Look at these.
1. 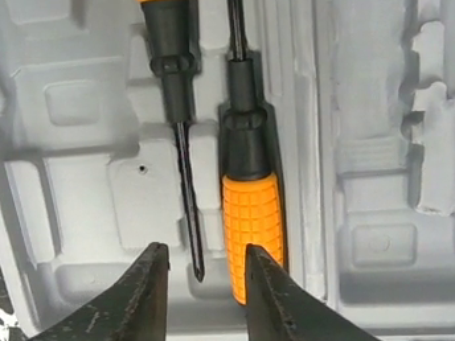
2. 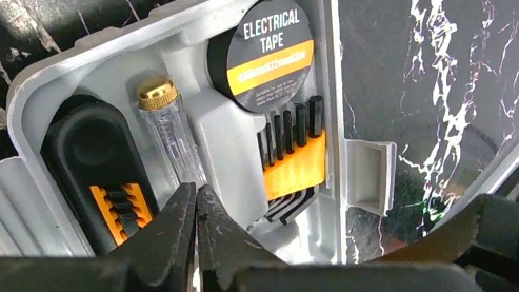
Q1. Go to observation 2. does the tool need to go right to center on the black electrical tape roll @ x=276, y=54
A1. Yes

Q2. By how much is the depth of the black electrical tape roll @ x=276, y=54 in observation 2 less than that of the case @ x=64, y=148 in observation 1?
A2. 2 inches

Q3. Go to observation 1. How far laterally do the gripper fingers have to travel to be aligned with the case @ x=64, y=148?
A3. Left 2 inches

